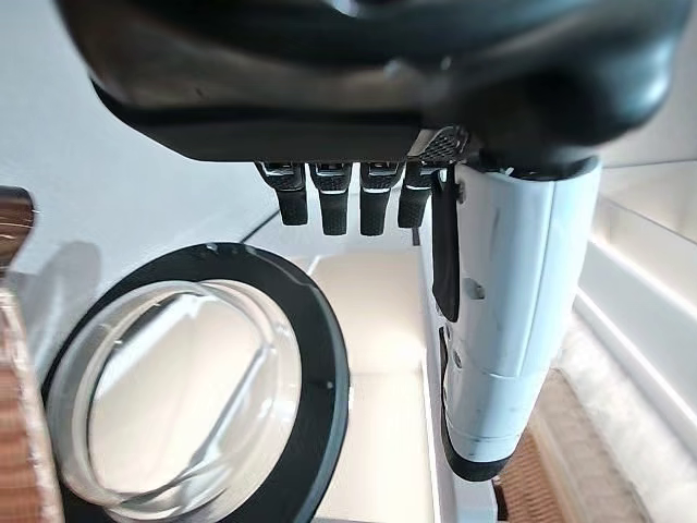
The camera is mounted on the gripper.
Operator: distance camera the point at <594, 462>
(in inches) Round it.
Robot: Roughly 20 inches.
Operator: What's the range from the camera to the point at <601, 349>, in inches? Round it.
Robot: Its depth is about 54 inches.
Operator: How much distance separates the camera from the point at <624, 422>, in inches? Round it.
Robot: The depth is 44 inches.
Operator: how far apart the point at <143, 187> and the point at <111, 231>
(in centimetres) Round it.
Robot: They're about 13 centimetres apart.
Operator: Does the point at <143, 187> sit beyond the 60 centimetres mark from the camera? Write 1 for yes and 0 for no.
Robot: 1
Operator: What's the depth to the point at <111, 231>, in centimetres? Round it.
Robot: 76 centimetres from the camera.
